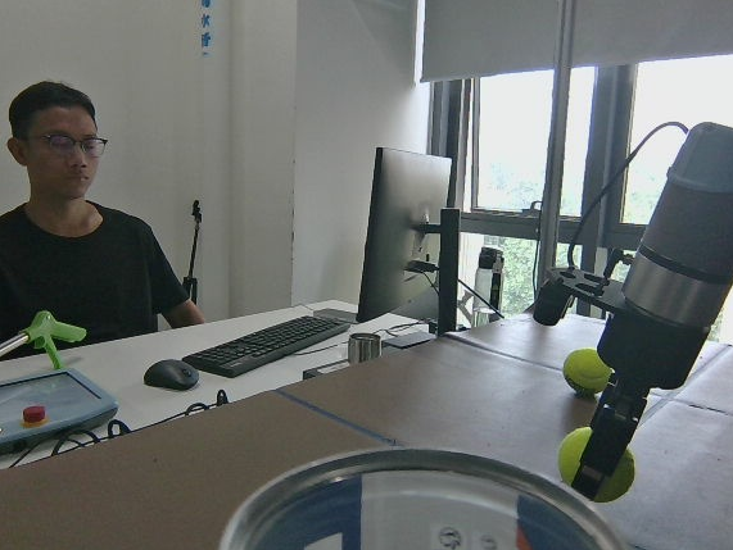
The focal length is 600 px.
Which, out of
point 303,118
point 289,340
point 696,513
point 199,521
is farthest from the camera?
point 303,118

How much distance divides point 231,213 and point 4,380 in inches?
65.08

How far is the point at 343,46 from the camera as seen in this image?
252.7 cm

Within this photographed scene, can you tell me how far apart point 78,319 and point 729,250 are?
1.395m

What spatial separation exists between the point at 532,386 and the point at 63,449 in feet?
2.201

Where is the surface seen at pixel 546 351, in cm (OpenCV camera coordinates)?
(31.9, 13.7, 106.1)

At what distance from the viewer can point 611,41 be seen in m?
2.283

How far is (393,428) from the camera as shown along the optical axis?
724 millimetres

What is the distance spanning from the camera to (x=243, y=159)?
2.582 metres

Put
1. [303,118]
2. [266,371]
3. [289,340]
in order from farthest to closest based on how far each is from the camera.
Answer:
[303,118]
[289,340]
[266,371]

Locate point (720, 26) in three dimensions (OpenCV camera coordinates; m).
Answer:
(1.237, -0.870, 2.060)

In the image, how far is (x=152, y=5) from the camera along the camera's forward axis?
256.3 cm

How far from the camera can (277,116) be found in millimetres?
2430

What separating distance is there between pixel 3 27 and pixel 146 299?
1.375 m

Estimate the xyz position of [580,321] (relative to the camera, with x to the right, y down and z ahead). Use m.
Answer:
(0.463, 0.100, 1.291)

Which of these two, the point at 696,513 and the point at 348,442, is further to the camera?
the point at 348,442

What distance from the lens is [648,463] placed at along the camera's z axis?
0.657 metres

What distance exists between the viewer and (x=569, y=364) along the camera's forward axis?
2.801 feet

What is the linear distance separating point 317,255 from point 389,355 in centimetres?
163.8

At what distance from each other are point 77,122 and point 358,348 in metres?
0.879

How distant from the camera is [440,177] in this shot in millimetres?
1383

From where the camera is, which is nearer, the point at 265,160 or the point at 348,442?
the point at 348,442

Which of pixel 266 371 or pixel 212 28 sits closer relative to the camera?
pixel 266 371
